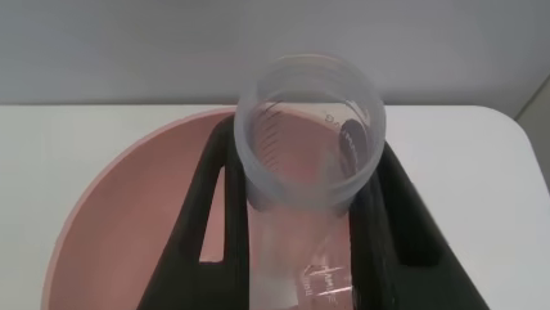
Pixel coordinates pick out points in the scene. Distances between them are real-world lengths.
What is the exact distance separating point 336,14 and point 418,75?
77mm

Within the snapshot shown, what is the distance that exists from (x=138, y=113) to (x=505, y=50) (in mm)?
236

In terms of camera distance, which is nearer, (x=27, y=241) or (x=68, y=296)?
(x=68, y=296)

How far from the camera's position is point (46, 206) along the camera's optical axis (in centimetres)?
24.7

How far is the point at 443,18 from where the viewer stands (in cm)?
22.9

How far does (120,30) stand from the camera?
232mm

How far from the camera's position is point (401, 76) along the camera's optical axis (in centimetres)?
26.9

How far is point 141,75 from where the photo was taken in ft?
0.868

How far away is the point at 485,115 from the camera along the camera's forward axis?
0.929 feet

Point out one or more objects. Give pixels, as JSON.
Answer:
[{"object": "clear test tube", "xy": [309, 122]}]

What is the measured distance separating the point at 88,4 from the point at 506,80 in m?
0.258

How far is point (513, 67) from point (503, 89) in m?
0.021

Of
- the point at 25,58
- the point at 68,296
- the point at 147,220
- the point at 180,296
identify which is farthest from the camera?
the point at 25,58

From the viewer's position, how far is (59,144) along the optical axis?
271 mm

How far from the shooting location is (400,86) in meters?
0.277

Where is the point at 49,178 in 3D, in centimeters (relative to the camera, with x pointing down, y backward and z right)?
(1.5, -25.7, -14.2)

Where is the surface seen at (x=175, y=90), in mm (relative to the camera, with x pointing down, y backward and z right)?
(-43, -277, -67)

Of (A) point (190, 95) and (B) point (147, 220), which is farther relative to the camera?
(A) point (190, 95)
